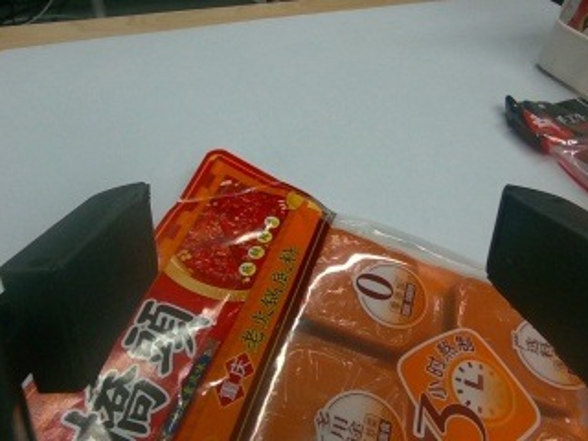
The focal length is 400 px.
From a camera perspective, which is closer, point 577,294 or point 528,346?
point 577,294

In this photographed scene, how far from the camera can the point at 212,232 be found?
0.718 ft

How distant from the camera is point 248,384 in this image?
163 millimetres

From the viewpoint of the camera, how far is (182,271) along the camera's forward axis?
0.665 feet

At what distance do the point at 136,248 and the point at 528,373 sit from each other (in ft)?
0.587

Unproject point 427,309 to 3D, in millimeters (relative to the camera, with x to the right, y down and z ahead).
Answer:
(65, 43, 193)

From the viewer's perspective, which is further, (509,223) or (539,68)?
(539,68)

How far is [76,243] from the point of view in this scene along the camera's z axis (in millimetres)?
69

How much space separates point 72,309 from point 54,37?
36.7 centimetres

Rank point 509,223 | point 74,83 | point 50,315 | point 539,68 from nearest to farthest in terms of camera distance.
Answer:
point 50,315, point 509,223, point 74,83, point 539,68

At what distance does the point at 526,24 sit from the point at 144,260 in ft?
2.001

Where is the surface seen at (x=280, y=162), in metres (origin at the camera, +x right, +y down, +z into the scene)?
(-0.009, -0.040, 0.275)

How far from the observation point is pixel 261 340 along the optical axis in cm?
17.6

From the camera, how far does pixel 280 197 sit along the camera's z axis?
241mm

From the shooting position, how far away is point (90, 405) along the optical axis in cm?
15.5

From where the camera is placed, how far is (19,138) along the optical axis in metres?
0.251

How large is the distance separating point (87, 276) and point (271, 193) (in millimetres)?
177

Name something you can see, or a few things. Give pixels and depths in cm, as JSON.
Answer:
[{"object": "hotpot seasoning packet", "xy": [228, 267], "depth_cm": 20.5}]
